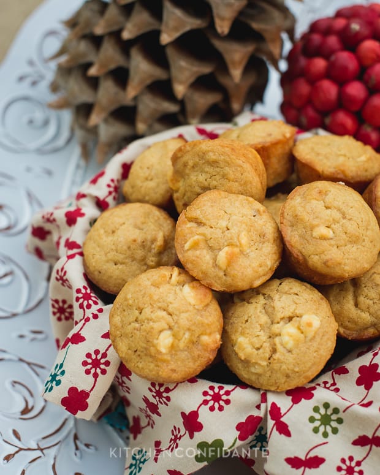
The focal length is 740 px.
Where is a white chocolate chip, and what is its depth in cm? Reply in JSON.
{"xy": [197, 293], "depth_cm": 30.3}
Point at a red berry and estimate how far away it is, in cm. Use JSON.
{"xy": [342, 122], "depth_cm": 42.3}
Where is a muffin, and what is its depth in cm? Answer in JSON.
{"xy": [166, 325], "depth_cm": 29.9}
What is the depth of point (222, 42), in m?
0.413
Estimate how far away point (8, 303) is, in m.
0.407
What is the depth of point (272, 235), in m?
0.311
